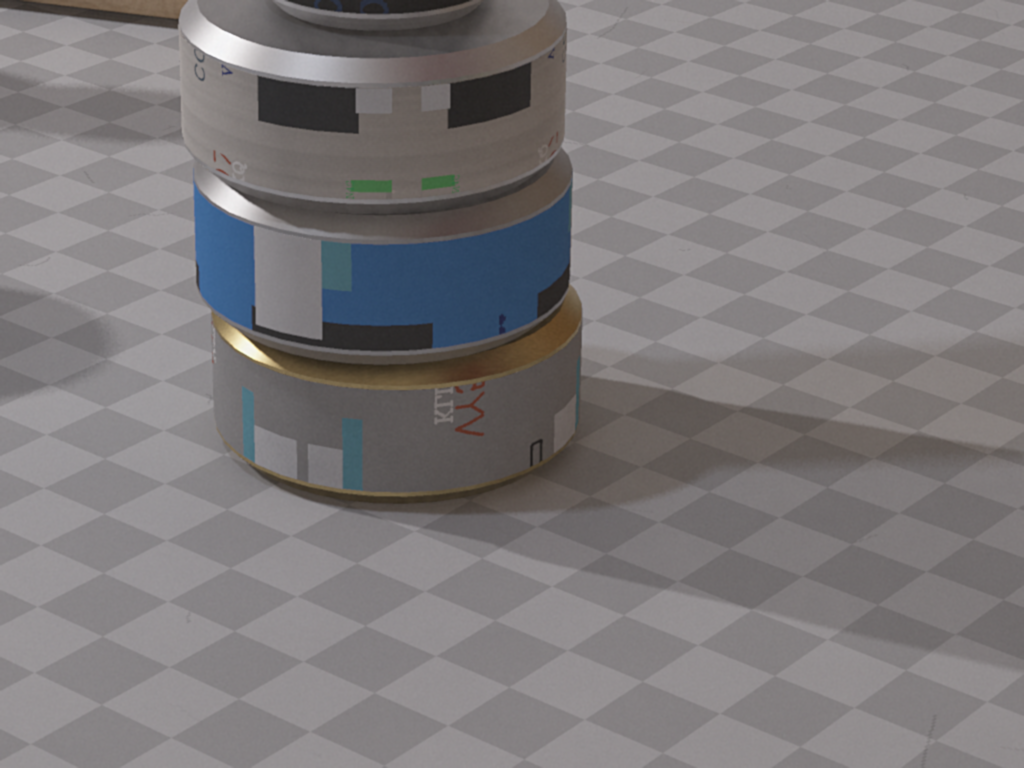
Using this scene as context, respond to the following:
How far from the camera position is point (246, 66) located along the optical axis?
669mm

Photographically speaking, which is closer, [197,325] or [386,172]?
[386,172]

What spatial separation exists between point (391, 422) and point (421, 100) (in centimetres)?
7.5

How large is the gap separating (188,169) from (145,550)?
8.77 inches

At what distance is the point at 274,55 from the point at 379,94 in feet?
0.080

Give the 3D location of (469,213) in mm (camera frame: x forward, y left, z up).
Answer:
(683, 9, 36)

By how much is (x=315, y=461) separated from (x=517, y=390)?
0.047m

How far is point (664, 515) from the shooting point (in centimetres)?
70.7

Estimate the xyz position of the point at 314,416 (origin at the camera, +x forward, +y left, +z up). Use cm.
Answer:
(70.0, 4.3, -0.7)

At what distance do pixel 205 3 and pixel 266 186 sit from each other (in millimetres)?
46

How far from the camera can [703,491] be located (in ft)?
2.355

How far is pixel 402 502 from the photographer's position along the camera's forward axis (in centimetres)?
70.9

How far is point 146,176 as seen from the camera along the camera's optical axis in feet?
2.901

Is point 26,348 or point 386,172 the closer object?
point 386,172

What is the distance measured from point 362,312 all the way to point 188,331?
0.388 ft

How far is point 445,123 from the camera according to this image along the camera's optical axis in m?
0.669

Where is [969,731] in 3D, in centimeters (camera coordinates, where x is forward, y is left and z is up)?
(62.7, -9.0, -6.8)

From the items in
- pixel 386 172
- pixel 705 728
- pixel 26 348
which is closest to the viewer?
pixel 705 728

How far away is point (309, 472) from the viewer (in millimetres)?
706

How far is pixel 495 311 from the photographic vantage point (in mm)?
693

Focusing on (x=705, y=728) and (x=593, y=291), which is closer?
(x=705, y=728)

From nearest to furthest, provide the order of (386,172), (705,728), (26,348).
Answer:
1. (705,728)
2. (386,172)
3. (26,348)

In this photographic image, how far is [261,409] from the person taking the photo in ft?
2.324
